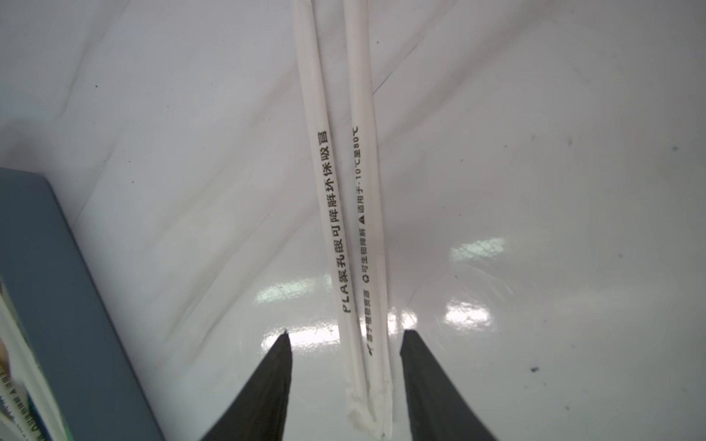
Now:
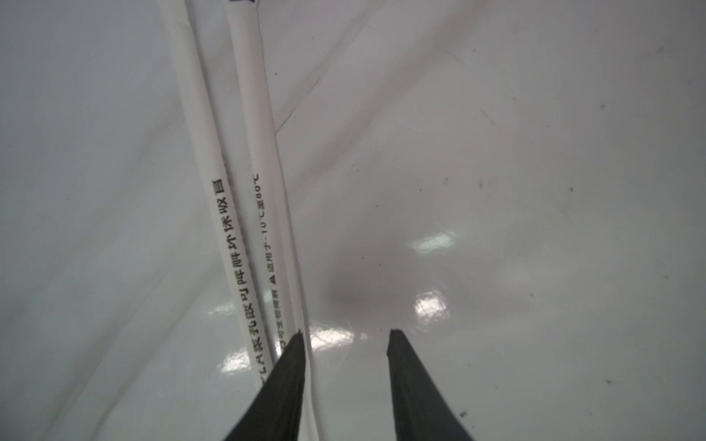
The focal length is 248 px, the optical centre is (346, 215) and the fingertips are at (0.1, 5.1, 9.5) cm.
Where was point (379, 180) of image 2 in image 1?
[464, 136]
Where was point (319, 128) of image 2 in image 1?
[412, 88]
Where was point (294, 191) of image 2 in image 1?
[385, 145]
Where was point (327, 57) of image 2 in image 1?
[425, 25]
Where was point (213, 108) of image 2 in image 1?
[323, 73]
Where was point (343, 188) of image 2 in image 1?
[430, 142]
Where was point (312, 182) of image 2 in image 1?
[403, 136]
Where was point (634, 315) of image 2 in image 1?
out of view
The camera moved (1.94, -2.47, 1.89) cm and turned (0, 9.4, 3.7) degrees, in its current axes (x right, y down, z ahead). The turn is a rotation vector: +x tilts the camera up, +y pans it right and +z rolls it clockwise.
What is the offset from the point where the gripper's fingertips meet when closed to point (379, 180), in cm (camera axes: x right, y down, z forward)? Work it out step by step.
Same point in image 1: (464, 136)
Lens distortion: small
With the camera's turn undone = (464, 136) rotated by (0, -9.4, -3.7) degrees = (412, 135)
Parallax in y = 135 - 180 = -45 px
Pixels from centre = 135 - 215 = -80 px
Depth = (focal length · move down - pixels from centre · move ahead) / parallax = (248 · (-2.47) - (-80) · 1.89) / (-45) = (-612.56 - (-151.2)) / (-45) = -461.36 / (-45) = 10.3 cm
Right of the camera = (x - centre x) · depth / focal length = (379 - 346) · 10.3 / 248 = 1.4 cm
Down from the camera = (y - centre y) · depth / focal length = (180 - 215) · 10.3 / 248 = -1.5 cm
From the fingertips = (right, down, depth) - fingertips = (1.4, -1.5, 10.3) - (0.1, 5.1, 9.5) = (1.3, -6.6, 0.8) cm
Would closing now pinch that exact spot? no
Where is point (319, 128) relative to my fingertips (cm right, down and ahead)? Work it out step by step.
Same point in image 1: (412, 88)
Lens distortion: small
With the camera's turn undone = (412, 88) rotated by (0, -9.4, -3.7) degrees = (362, 89)
Parallax in x = 362 - 319 = 43 px
Pixels from centre = 362 - 346 = 16 px
Depth = (focal length · move right - pixels from centre · move ahead) / parallax = (248 · 1.94 - 16 · 1.89) / 43 = (481.12 - 30.24) / 43 = 450.88 / 43 = 10.5 cm
Right of the camera ≈ -1.1 cm
Down from the camera ≈ -3.5 cm
From the fingertips = (right, down, depth) - fingertips = (-1.1, -3.5, 10.5) - (0.1, 5.1, 9.5) = (-1.2, -8.6, 1.0) cm
Would closing now pinch that exact spot? no
